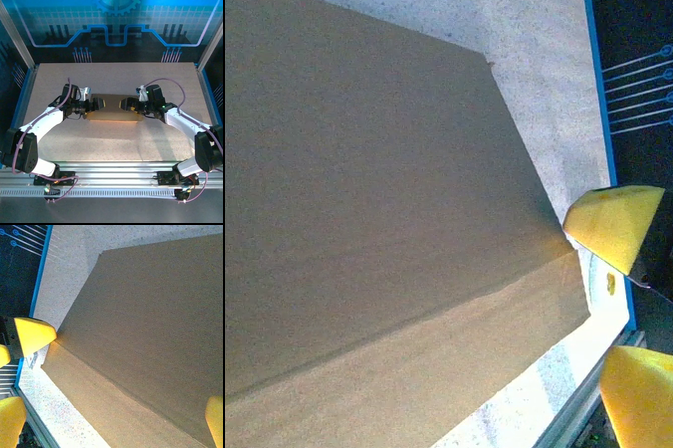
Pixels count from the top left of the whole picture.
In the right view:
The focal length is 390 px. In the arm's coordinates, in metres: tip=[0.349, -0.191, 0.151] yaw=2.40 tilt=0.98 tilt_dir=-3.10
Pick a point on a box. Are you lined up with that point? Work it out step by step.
Box: at (311, 184)
Going straight down, the gripper lands at: (312, 345)
Error right in the image ≈ 0.007 m
Error up in the image ≈ 0.056 m
Image right, in the arm's axes = (cos(yaw), sin(yaw)) = (cos(2.40), sin(2.40)) = (-0.737, 0.675)
Image up, in the arm's axes = (-sin(yaw), cos(yaw)) = (-0.675, -0.737)
Move = error right × image right + error up × image up = 0.007 × (-0.737, 0.675) + 0.056 × (-0.675, -0.737) = (-0.043, -0.037) m
Goal = tip + move = (0.349, -0.191) + (-0.043, -0.037) = (0.306, -0.228) m
Distance to move = √((-0.043)² + (-0.037)²) = 0.057 m
Lined up (within 0.02 m)? 0.057 ≥ 0.02, so no
